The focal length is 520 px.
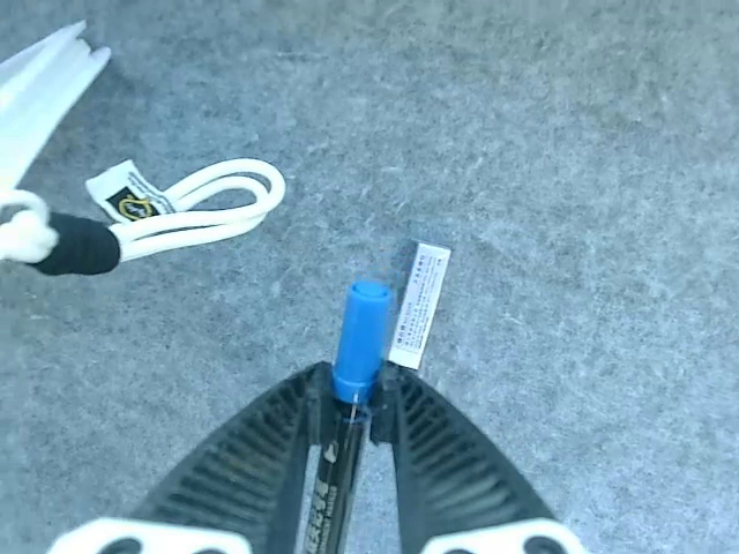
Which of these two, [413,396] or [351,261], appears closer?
[413,396]

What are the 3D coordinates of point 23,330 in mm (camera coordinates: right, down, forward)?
(-205, 30, 297)

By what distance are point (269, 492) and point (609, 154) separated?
8.63 inches

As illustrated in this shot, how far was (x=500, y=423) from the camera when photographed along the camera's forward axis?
26.5 cm

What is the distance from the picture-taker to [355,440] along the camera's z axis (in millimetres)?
124

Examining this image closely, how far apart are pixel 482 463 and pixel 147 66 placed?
266 mm

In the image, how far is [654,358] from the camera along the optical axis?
0.25 meters

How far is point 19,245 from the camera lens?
0.14 m

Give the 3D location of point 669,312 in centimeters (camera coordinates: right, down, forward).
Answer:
(13.5, 1.6, 24.7)

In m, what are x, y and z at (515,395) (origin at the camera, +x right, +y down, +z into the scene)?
(0.066, 0.059, 0.262)

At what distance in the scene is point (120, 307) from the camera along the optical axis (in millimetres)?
287

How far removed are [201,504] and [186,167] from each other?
226 mm

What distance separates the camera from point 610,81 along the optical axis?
0.783 ft

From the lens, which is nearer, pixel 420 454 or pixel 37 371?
pixel 420 454

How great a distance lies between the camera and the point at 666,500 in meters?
0.26

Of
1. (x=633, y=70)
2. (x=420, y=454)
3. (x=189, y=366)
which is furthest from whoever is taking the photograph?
(x=189, y=366)

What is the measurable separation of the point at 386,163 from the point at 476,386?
0.12 m

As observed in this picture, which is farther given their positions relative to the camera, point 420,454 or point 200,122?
point 200,122

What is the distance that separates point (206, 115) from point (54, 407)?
7.40 inches

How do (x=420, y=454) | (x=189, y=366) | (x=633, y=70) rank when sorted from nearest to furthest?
(x=420, y=454) → (x=633, y=70) → (x=189, y=366)

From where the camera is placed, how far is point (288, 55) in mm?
258

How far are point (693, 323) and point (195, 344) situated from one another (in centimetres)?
25.1

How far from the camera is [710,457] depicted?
9.95 inches
